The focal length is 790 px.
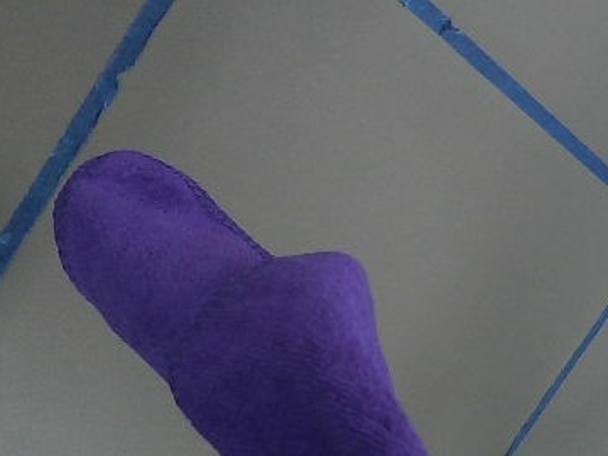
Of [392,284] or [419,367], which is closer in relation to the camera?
[392,284]

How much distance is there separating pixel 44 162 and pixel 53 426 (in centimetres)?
13.4

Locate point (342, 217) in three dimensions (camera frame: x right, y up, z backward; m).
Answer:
(0.020, 0.006, -0.415)

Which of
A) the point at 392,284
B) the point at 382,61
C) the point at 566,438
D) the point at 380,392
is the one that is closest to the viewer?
the point at 380,392

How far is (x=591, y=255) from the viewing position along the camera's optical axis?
0.53 metres

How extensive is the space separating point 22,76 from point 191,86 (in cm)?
6.8

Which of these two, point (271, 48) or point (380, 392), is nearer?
point (380, 392)

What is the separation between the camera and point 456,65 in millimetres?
408

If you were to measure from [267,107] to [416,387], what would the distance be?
0.22 m

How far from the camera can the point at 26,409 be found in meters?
0.38

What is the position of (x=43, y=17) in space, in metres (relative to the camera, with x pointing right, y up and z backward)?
(-0.098, 0.080, -0.312)

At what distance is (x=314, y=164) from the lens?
0.39 metres

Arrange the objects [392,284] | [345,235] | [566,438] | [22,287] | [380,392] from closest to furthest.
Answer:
[380,392], [22,287], [345,235], [392,284], [566,438]

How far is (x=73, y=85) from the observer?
0.33 m

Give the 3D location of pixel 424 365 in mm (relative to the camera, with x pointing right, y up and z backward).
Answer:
(77, -88, -493)

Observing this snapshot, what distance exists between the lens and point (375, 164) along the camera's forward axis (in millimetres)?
411

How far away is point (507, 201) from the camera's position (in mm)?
467

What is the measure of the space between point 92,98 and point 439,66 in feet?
0.57

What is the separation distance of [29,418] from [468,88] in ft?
0.90

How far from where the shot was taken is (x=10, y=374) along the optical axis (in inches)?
14.49

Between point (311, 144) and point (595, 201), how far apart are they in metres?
0.22

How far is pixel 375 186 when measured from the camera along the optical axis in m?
0.42

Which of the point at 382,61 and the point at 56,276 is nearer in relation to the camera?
the point at 56,276
